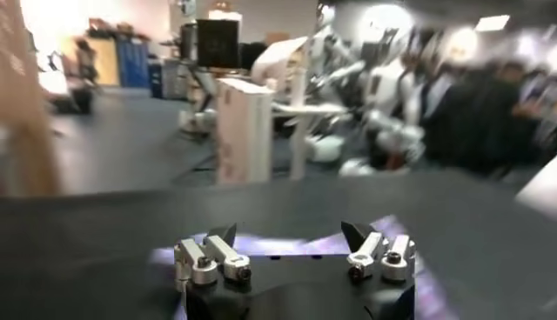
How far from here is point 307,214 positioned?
0.45 metres

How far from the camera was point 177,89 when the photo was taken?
590.3 cm

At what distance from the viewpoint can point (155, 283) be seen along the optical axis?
31.6cm

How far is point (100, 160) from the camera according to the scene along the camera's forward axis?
2.84 metres

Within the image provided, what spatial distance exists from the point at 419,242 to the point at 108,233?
17.06 inches

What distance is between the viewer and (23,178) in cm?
91.9

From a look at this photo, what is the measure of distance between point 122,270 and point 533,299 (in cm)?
45.8

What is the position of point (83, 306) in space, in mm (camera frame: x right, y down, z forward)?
(-198, 147, 286)

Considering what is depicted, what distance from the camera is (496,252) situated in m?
0.38

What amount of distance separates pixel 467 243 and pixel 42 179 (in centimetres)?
118.7

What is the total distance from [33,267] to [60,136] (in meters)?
3.99

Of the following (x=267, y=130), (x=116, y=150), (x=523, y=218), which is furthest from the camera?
(x=116, y=150)

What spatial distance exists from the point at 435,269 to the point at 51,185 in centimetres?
113.1

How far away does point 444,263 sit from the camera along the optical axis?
1.167 ft

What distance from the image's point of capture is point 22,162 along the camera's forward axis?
897 millimetres

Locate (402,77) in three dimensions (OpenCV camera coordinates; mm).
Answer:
(813, -545, 1872)

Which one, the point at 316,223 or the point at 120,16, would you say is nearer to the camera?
the point at 316,223

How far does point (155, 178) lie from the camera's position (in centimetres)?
248.6

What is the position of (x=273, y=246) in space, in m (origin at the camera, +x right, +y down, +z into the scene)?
(-0.007, 0.113, 0.376)

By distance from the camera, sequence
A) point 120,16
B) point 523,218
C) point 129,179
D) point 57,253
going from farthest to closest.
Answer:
1. point 120,16
2. point 129,179
3. point 523,218
4. point 57,253

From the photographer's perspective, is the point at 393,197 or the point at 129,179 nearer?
the point at 393,197

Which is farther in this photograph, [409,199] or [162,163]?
[162,163]

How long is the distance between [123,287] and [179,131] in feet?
12.01
